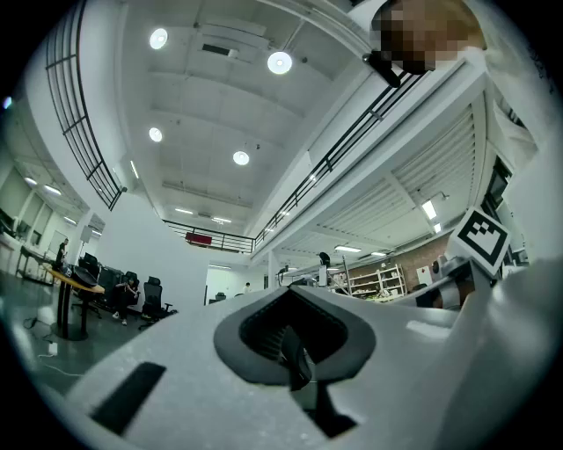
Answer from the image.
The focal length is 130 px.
depth reading for the surface at 214,280	5.16 m.
depth reading for the surface at 358,221	2.97 m.
depth reading for the surface at 377,262	5.36 m.
